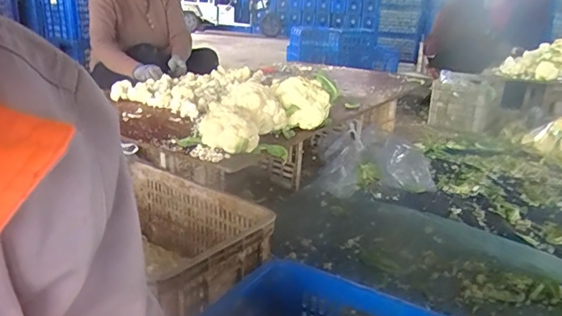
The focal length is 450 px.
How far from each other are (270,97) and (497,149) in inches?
73.29

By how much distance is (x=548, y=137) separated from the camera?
2.272 m

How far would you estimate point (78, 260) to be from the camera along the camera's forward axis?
0.675ft

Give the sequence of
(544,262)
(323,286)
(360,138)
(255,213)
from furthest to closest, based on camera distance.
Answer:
(360,138)
(544,262)
(255,213)
(323,286)

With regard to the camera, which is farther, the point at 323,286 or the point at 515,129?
the point at 515,129

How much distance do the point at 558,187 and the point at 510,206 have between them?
45.5 cm

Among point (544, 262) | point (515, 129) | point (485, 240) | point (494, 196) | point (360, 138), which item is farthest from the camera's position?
point (515, 129)

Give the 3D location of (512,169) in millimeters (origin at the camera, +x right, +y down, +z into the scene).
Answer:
(1139, 57, 2230)

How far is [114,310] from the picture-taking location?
238mm

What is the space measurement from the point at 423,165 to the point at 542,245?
24.15 inches

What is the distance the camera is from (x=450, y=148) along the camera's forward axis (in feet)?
8.427

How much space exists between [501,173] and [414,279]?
3.592ft

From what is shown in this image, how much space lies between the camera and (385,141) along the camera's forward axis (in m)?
2.054

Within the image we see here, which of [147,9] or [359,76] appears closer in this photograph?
[147,9]

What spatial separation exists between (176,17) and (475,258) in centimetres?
183.2

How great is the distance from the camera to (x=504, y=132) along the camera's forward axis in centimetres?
266.1

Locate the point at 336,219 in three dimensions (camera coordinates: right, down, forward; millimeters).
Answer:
(206, 229, 1686)

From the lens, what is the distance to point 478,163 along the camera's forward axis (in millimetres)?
2291

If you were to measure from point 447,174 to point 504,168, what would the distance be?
0.304m

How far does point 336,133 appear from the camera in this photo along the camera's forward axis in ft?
7.509

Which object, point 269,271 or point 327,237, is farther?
point 327,237

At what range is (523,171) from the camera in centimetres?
217.6

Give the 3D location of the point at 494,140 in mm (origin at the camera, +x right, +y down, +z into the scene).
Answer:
(1272, -103, 2709)
